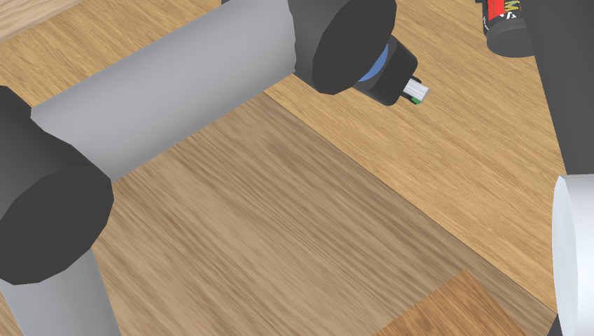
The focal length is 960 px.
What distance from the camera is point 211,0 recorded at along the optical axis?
103.99 inches

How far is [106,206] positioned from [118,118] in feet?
0.20

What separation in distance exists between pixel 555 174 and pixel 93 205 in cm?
172.4

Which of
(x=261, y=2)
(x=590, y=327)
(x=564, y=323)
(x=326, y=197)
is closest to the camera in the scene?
(x=590, y=327)

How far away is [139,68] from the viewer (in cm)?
66.3

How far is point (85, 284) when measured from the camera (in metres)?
0.71

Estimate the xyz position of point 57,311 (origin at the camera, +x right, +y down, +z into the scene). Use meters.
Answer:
(-0.176, 0.105, 0.707)

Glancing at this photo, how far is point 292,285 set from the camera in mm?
1228

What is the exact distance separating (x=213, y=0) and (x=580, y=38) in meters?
2.08

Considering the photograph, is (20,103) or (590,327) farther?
(20,103)

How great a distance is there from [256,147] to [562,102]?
2.558 ft

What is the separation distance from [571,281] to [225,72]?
11.64 inches

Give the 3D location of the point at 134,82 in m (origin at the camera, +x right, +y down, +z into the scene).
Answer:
(-0.111, -0.058, 0.654)

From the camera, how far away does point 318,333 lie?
118.7 centimetres

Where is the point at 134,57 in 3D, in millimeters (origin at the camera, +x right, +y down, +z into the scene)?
(-114, -78, 676)

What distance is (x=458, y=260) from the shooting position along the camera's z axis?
3.995ft

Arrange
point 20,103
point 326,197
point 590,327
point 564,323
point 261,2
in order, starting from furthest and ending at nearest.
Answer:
1. point 326,197
2. point 261,2
3. point 20,103
4. point 564,323
5. point 590,327

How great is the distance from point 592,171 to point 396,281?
0.69 meters

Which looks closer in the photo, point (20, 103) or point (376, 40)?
point (20, 103)

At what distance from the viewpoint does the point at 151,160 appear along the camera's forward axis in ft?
4.48

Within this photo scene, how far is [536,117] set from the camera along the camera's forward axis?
2.29 meters

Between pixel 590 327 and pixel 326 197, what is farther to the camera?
pixel 326 197

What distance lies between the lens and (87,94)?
64.6cm
